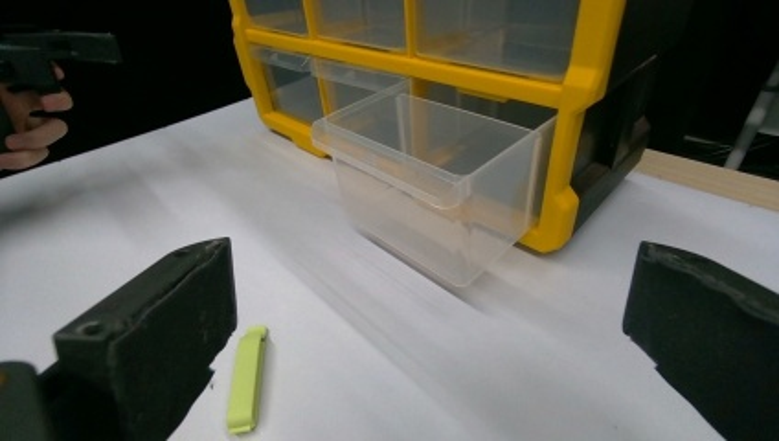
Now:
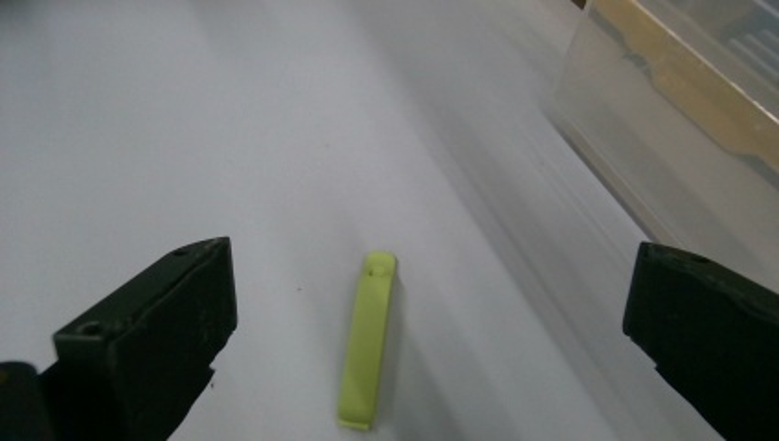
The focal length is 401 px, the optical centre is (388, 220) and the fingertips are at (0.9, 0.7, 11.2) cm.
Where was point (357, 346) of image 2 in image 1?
[239, 380]
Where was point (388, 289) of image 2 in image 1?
[260, 342]
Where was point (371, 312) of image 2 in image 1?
[248, 359]
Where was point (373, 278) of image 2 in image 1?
[251, 340]
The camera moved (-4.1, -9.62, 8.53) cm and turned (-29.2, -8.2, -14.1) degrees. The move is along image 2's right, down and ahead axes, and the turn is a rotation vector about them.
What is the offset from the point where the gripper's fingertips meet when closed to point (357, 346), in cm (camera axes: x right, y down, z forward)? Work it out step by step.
Same point in image 1: (239, 380)
Lens distortion: small
Without the rotation = (239, 380) rotated by (29.2, 8.2, 14.1) degrees = (300, 137)
Parallax in y = 137 - 346 = -209 px
Pixels from centre = 137 - 220 = -83 px
Depth = (focal length * move down - pixels from centre * move ahead) / parallax = (401 * (-9.62) - (-83) * 8.53) / (-209) = (-3857.62 - (-707.99)) / (-209) = -3149.63 / (-209) = 15.1 cm
Right of the camera = (x - centre x) * depth / focal length = (357 - 388) * 15.1 / 401 = -1.2 cm
Down from the camera = (y - centre y) * depth / focal length = (346 - 220) * 15.1 / 401 = 4.7 cm
From the fingertips = (right, down, depth) - fingertips = (-1.2, 4.7, 15.1) - (0.9, 0.7, 11.2) = (-2.1, 4.0, 3.9) cm
Is that point where the fingertips would close? no
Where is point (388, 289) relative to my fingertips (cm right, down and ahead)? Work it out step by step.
Same point in image 1: (260, 342)
Lens distortion: small
Without the rotation = (260, 342) rotated by (29.2, 8.2, 14.1) degrees = (322, 107)
Parallax in y = 107 - 289 = -182 px
Pixels from centre = 107 - 220 = -113 px
Depth = (focal length * move down - pixels from centre * move ahead) / parallax = (401 * (-9.62) - (-113) * 8.53) / (-182) = (-3857.62 - (-963.89)) / (-182) = -2893.73 / (-182) = 15.9 cm
Right of the camera = (x - centre x) * depth / focal length = (388 - 388) * 15.9 / 401 = 0.0 cm
Down from the camera = (y - centre y) * depth / focal length = (289 - 220) * 15.9 / 401 = 2.7 cm
From the fingertips = (right, down, depth) - fingertips = (0.0, 2.7, 15.9) - (0.9, 0.7, 11.2) = (-0.9, 2.0, 4.7) cm
Is that point where the fingertips would close? no
